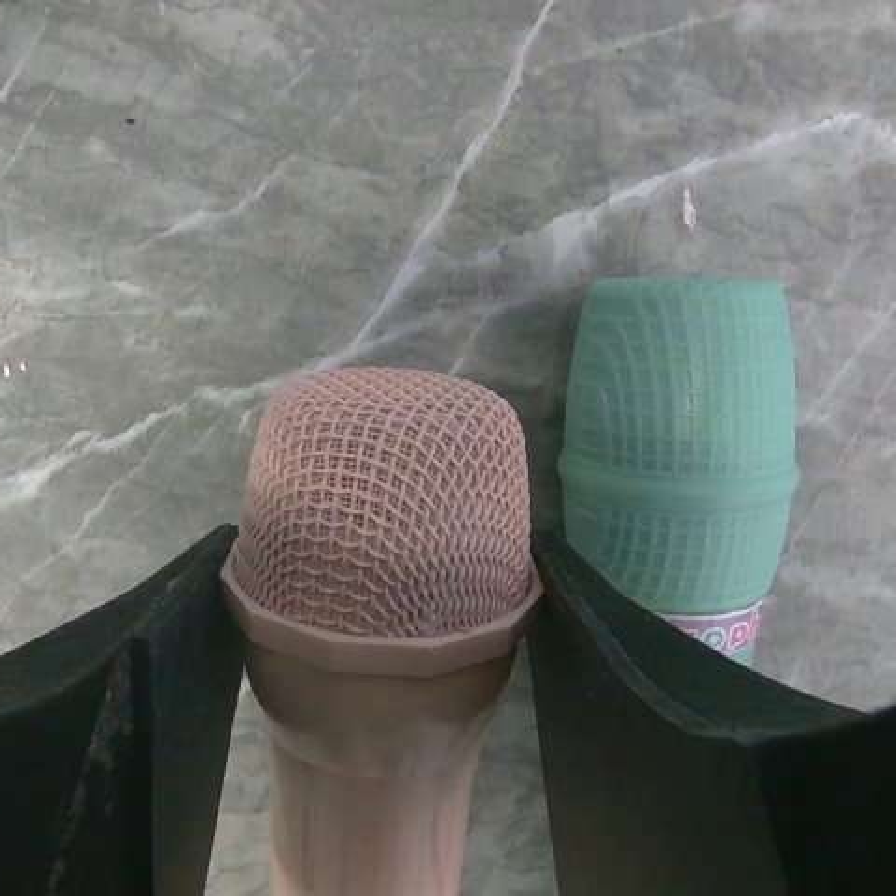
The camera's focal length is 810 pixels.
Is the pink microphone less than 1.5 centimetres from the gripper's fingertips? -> No
